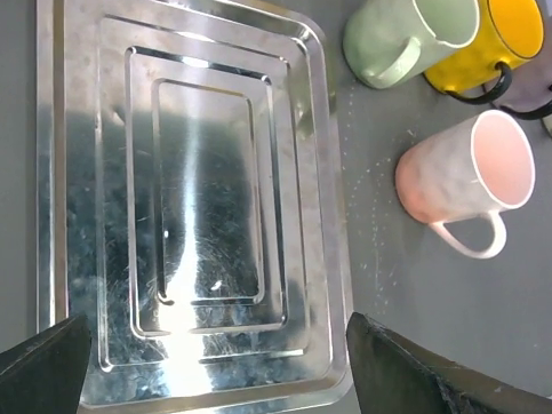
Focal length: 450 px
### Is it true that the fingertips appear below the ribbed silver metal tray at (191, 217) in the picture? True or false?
true

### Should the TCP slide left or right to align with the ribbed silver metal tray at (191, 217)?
left

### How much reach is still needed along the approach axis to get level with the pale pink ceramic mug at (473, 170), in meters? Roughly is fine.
0.22 meters

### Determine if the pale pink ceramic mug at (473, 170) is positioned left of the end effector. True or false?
false

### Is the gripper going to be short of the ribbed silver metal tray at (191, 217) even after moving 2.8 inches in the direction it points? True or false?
true

